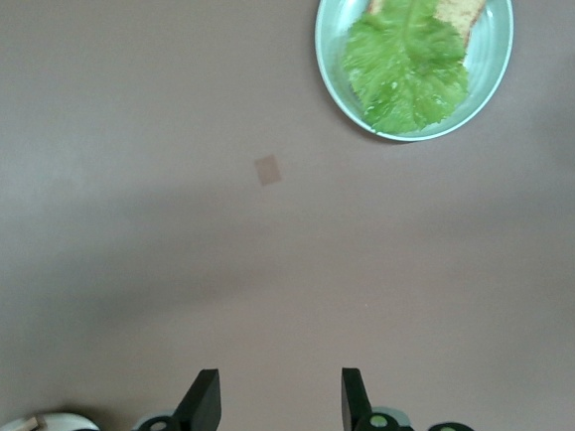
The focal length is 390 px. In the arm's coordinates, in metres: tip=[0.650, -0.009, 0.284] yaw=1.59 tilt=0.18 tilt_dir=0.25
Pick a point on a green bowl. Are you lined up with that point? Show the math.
Green bowl: pixel (486, 62)
Going straight down, the gripper lands at: (285, 230)
Gap right in the picture ≈ 0.217 m
Gap up in the picture ≈ 0.177 m
Picture right, in the arm's axes = (cos(yaw), sin(yaw)) = (cos(1.59), sin(1.59)) = (-0.019, 1.000)
Picture up, in the arm's axes = (-sin(yaw), cos(yaw)) = (-1.000, -0.019)
Move = gap right * picture right + gap up * picture up = 0.217 * (-0.019, 1.000) + 0.177 * (-1.000, -0.019) = (-0.181, 0.214) m
Target = tip + move = (0.650, -0.009) + (-0.181, 0.214) = (0.469, 0.205) m
Distance to move = sqrt((-0.181)^2 + 0.214^2) = 0.280 m
Lined up (within 0.02 m)? 0.280 >= 0.02, so no
